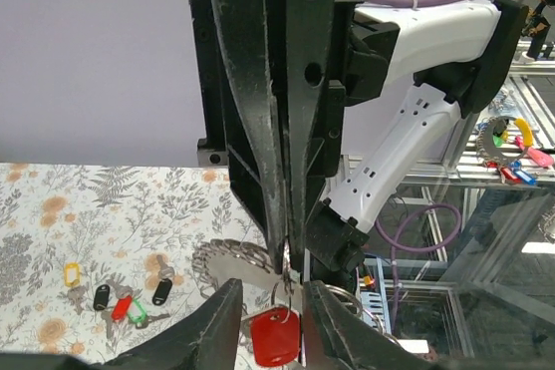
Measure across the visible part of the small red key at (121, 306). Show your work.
True size: about 3.7 cm
Edge pixels: (116, 321), (125, 298)
Apparent size = sqrt((125 - 116)^2 + (321 - 298)^2) = 25 px
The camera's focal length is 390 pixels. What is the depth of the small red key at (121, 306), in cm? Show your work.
Depth = focal length * true size / apparent size = 390 * 3.7 / 25 = 57.7 cm
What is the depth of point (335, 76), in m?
0.201
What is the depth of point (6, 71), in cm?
71.7
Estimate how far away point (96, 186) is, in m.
0.772
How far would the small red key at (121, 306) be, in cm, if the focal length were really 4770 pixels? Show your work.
Depth = focal length * true size / apparent size = 4770 * 3.7 / 25 = 706.0 cm
